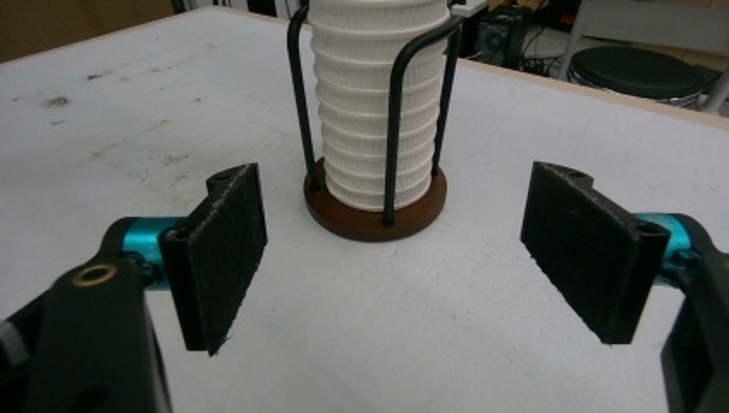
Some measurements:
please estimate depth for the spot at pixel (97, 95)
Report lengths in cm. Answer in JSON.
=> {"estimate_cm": 42.3}
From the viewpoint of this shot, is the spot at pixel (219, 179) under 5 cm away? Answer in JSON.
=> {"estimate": false}
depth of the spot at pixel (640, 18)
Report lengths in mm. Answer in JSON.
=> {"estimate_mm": 1483}
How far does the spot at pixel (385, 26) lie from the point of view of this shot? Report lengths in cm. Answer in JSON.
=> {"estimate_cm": 17.7}
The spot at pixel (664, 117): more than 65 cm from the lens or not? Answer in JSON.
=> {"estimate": false}
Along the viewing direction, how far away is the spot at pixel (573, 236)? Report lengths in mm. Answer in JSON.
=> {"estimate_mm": 89}
